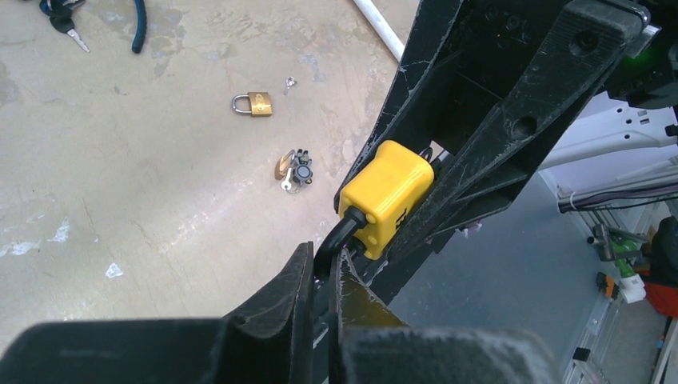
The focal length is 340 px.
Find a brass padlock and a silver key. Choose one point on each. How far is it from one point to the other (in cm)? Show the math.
Brass padlock: pixel (260, 99), depth ≈ 52.3 cm
Silver key: pixel (285, 184), depth ≈ 52.4 cm
Difference in the image plane ≈ 13.5 cm
Depth difference = 52.4 − 52.3 = 0.1 cm
Straight-line distance = √(difference in the image plane² + depth difference²) = √(13.5² + 0.1²) = 13.5 cm
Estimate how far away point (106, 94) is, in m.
0.441
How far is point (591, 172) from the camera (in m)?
0.756
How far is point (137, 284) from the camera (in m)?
0.413
